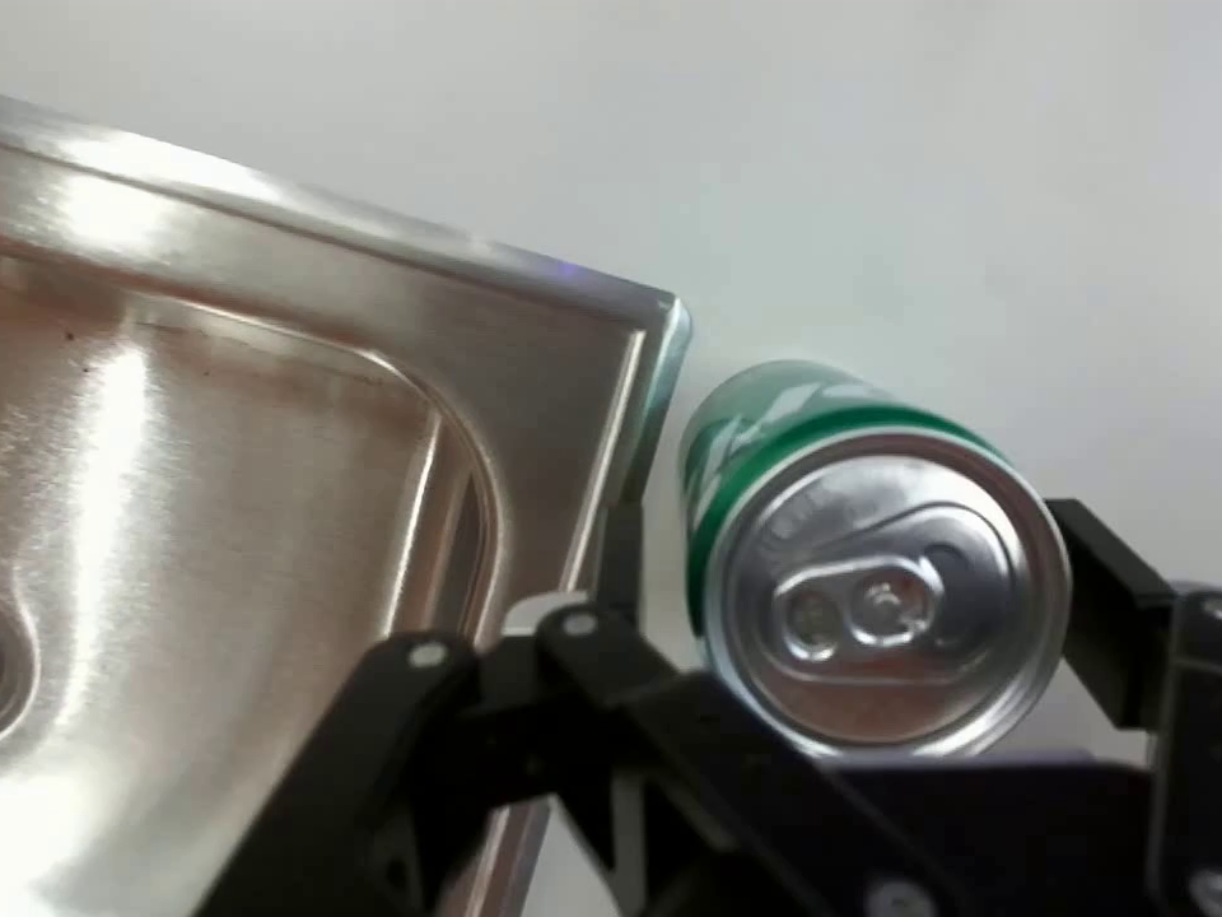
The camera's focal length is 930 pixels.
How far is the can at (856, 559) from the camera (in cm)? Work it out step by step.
True size ~ 5.8 cm
Edge pixels: (688, 566), (1064, 551)
Size in the image = sqrt((1064 - 688)**2 + (566 - 551)**2) = 376 px
Distance = focal length * true size / size in the image = 930 * 5.8 / 376 = 14.3 cm
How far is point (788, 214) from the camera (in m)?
0.230
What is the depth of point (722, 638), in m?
0.144
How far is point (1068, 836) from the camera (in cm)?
8.3
